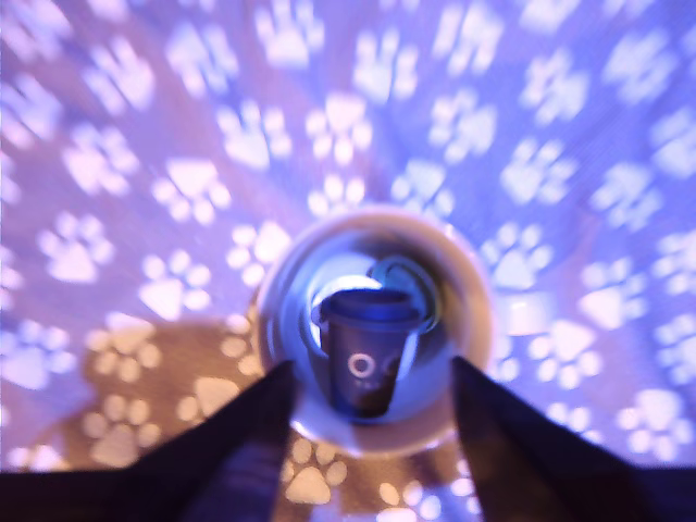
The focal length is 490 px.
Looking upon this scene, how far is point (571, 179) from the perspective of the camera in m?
0.24

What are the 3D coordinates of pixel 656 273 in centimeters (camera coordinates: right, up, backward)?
(14.8, -0.4, -23.9)

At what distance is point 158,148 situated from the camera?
23.7 centimetres

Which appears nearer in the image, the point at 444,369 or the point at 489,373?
the point at 444,369

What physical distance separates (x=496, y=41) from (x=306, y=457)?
8.71 inches

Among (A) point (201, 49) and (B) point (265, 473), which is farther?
(A) point (201, 49)

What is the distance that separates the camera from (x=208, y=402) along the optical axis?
234 mm

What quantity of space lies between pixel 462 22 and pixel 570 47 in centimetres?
5.4

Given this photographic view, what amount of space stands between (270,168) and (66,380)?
13.9 centimetres

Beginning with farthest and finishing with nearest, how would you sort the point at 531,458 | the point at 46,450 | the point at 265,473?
the point at 46,450
the point at 265,473
the point at 531,458

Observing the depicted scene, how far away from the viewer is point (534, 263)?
23.9cm

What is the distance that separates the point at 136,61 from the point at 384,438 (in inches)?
8.16

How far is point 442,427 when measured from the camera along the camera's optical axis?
0.522ft

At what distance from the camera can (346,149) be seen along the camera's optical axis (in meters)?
0.24

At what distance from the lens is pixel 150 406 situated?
0.767 ft

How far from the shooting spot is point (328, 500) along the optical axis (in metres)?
0.23

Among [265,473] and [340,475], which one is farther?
[340,475]

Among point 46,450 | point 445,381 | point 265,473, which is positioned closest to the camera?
point 265,473

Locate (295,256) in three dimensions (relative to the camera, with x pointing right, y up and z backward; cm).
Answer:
(-2.0, 0.3, -17.2)

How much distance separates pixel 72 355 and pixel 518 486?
0.720ft

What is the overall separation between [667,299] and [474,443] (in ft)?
0.61

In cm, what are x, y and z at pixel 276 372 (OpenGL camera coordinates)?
(-1.8, -2.6, -12.0)

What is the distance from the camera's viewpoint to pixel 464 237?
0.24m
